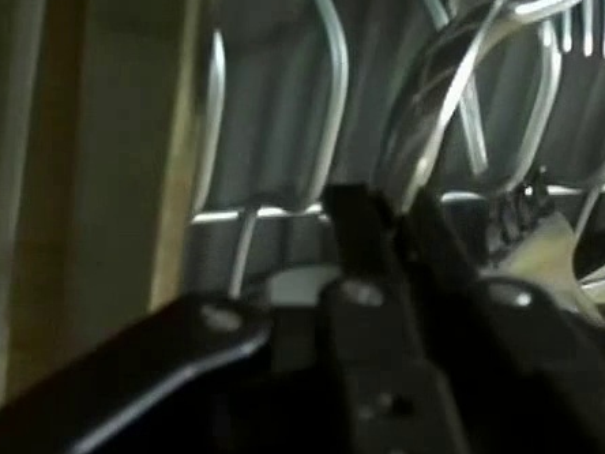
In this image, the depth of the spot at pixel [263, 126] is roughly 11 in.
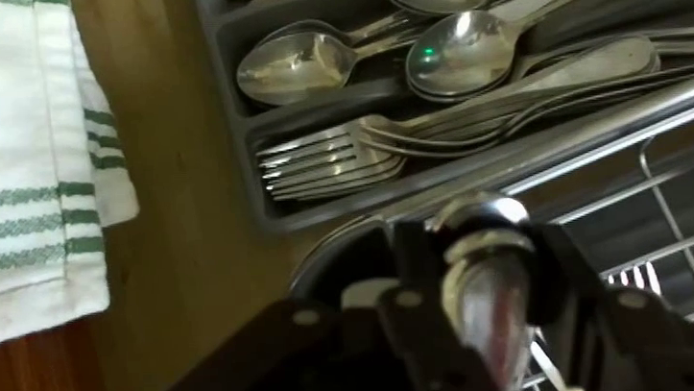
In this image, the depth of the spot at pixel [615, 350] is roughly 4 in.
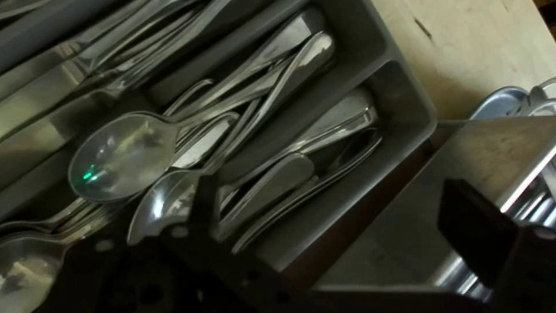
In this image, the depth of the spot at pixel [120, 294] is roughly 4 in.
